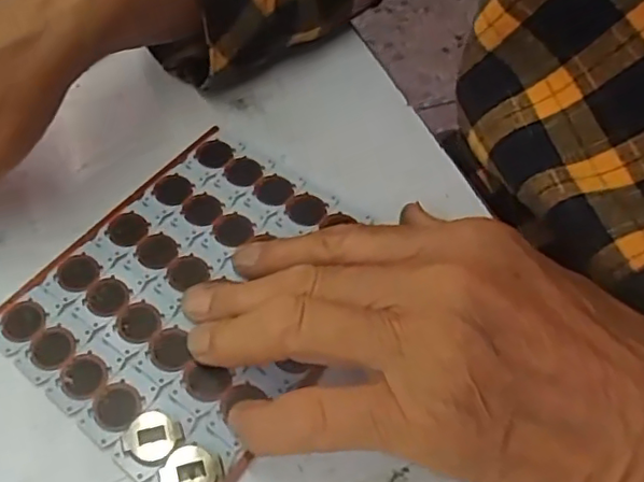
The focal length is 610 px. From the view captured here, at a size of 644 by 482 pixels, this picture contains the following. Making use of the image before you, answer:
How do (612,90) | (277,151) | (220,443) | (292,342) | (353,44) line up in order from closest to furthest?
(292,342) < (220,443) < (612,90) < (277,151) < (353,44)

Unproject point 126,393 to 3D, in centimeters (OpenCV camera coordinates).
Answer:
(-7.4, 5.7, 21.9)

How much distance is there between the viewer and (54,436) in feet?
0.675

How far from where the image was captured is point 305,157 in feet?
0.989

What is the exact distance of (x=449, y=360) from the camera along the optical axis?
0.184m

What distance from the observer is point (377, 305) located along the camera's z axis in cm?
20.1

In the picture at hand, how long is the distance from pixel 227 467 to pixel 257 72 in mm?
212

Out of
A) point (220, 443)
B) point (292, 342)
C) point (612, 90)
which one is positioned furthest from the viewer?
point (612, 90)

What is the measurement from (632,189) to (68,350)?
21.9cm

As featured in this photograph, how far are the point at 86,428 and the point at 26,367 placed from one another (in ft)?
0.117

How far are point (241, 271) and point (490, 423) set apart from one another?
11.0 cm

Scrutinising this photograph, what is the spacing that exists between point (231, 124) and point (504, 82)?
0.420 feet

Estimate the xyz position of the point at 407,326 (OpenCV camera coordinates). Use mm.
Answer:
(23, 25, 190)

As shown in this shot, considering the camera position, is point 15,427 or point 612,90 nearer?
point 15,427

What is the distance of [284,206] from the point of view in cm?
28.1

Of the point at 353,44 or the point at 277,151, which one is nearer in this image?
the point at 277,151

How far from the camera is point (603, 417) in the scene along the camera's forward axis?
184 mm

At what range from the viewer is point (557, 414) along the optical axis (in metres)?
0.183

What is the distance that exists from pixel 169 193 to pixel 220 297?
7.1cm

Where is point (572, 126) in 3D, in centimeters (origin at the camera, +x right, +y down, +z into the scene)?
(9.5, -4.6, 26.7)

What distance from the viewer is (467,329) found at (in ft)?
0.614

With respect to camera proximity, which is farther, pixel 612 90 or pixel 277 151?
pixel 277 151

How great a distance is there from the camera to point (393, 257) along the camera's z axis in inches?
8.52
